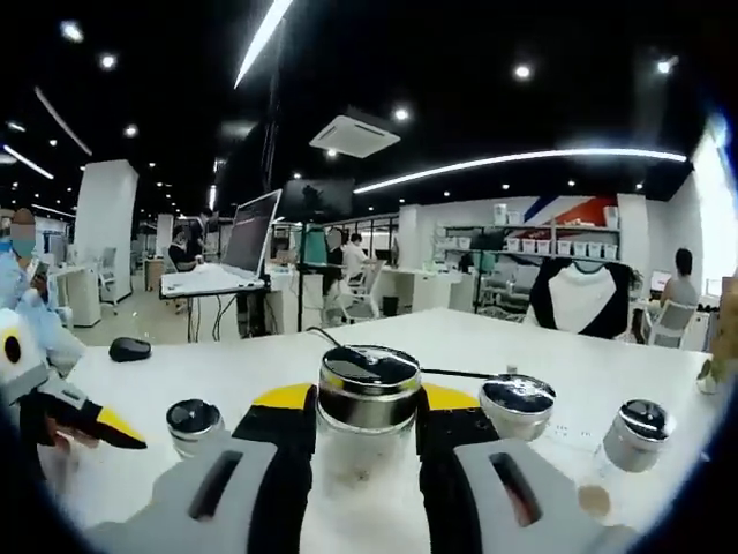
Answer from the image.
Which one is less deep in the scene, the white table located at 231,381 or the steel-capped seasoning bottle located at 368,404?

steel-capped seasoning bottle

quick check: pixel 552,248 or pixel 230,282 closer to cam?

pixel 230,282

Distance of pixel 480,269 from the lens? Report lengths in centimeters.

318.5

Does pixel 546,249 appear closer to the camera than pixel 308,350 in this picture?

no

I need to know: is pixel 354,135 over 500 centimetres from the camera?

no

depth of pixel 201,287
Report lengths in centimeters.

46.2

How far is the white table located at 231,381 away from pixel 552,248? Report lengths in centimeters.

476.1

